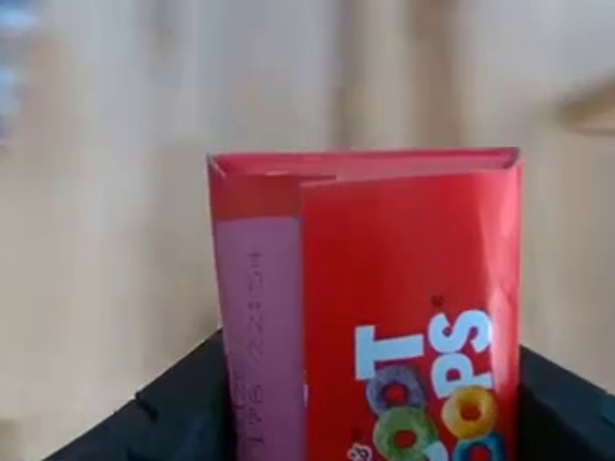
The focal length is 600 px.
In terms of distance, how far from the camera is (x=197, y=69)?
1.090 ft

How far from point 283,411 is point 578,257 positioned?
35.7 cm

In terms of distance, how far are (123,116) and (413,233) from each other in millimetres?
280

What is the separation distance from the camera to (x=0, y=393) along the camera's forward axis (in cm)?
29.5

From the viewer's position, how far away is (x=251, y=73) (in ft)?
1.114

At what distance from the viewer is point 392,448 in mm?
70

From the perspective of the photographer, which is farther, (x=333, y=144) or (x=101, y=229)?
(x=333, y=144)

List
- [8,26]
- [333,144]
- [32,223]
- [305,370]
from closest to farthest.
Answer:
[305,370] → [8,26] → [32,223] → [333,144]

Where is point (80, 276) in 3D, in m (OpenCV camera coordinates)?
(-0.117, 0.024, 0.309)

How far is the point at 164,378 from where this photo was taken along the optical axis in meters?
0.079

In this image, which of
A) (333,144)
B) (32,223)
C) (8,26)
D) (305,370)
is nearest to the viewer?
(305,370)

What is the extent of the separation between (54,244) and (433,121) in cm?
22.6

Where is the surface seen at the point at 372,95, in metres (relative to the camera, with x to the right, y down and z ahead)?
(0.038, -0.079, 0.356)

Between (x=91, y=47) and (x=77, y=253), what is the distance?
0.110m

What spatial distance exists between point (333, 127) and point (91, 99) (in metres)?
0.133

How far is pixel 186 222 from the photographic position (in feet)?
1.064

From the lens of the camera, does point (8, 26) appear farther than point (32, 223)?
No

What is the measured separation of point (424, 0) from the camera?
370mm

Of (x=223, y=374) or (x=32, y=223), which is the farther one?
(x=32, y=223)

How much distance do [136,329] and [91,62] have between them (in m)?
0.143

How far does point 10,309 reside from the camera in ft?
0.982

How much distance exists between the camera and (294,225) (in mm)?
71

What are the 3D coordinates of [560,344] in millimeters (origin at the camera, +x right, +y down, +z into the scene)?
(157, 71, 374)
